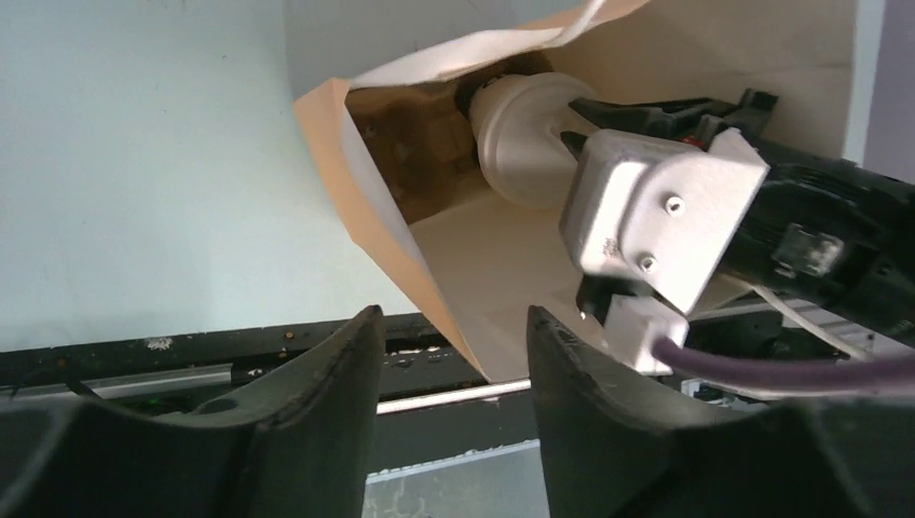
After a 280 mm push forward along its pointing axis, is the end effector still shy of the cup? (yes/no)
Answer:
no
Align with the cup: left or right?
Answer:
right
